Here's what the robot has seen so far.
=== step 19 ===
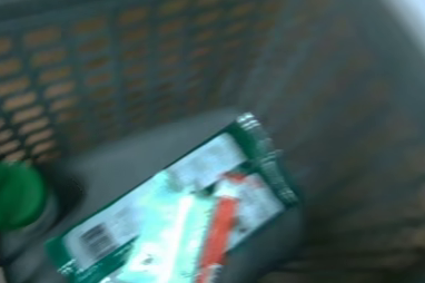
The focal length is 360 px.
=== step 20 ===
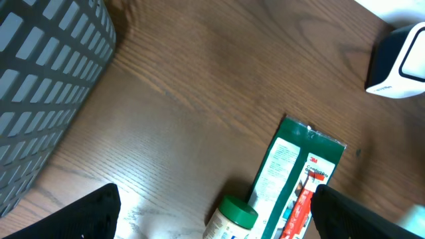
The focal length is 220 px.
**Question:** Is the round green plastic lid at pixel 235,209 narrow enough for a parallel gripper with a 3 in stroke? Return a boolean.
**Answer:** true

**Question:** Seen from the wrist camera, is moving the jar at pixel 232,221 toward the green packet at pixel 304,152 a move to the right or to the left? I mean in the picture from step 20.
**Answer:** right

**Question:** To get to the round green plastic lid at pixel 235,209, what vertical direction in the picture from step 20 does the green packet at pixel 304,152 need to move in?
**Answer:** down

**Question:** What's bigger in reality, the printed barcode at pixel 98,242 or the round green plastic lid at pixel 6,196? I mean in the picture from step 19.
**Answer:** the round green plastic lid

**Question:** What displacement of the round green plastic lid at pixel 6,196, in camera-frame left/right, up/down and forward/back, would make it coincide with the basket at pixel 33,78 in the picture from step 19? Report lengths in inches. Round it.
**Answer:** right 2 in, then up 4 in, then back 2 in

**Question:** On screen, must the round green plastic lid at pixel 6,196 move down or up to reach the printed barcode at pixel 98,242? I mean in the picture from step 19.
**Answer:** down

